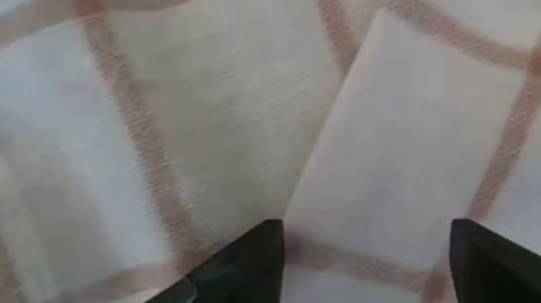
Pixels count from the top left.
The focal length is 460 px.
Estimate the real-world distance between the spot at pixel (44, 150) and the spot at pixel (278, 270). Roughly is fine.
about 0.07 meters
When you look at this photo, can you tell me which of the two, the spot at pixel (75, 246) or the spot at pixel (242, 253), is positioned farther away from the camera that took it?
the spot at pixel (75, 246)
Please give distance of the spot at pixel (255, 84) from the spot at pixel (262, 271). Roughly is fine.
about 0.05 meters
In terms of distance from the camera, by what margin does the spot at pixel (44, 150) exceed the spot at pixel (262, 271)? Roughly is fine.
about 0.04 meters
